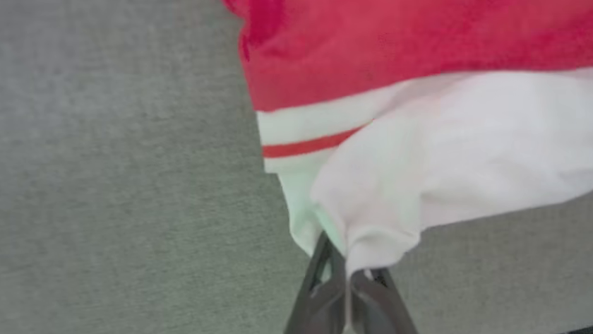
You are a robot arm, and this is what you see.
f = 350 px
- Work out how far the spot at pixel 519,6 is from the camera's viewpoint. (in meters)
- 0.11 m
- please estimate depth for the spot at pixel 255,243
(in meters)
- 0.14 m
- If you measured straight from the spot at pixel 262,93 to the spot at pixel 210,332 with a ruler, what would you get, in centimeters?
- 10 cm
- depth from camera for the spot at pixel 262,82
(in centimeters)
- 12 cm
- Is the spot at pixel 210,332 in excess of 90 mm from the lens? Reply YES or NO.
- YES
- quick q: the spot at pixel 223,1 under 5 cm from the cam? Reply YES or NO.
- NO
